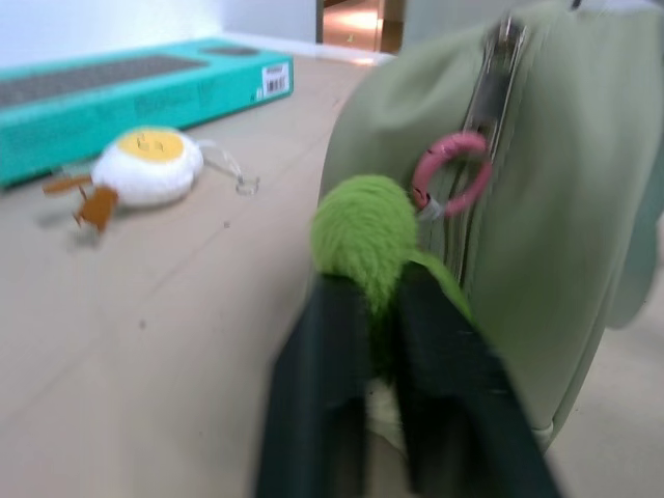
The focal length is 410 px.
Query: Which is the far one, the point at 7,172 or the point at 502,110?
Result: point at 7,172
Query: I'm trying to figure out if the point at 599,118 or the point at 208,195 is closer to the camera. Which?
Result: point at 599,118
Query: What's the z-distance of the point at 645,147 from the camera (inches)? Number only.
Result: 3.9
